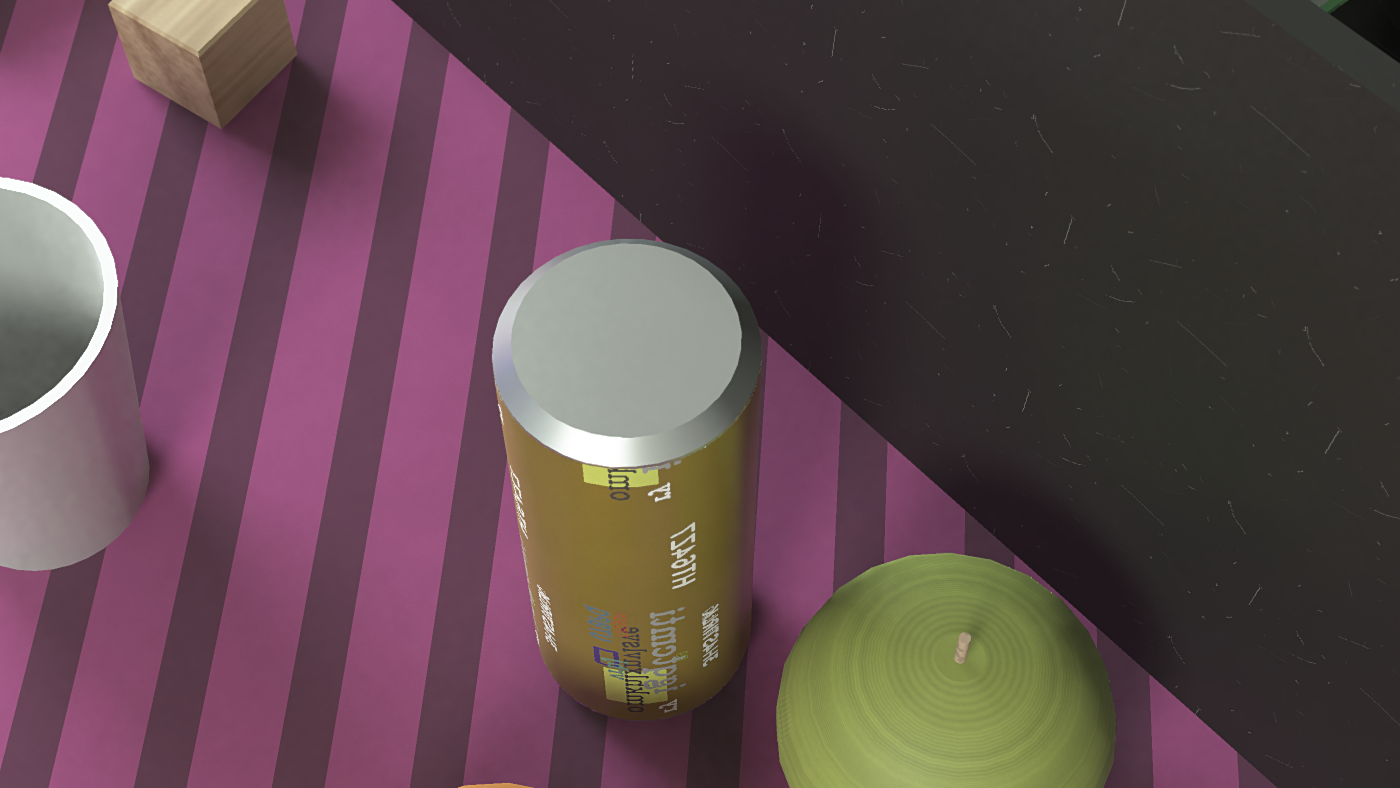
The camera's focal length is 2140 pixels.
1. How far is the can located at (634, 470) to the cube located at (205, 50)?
24.2 cm
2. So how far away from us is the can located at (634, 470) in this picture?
40.8 cm
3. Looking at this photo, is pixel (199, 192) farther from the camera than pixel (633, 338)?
Yes
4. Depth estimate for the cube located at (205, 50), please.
58.6 cm
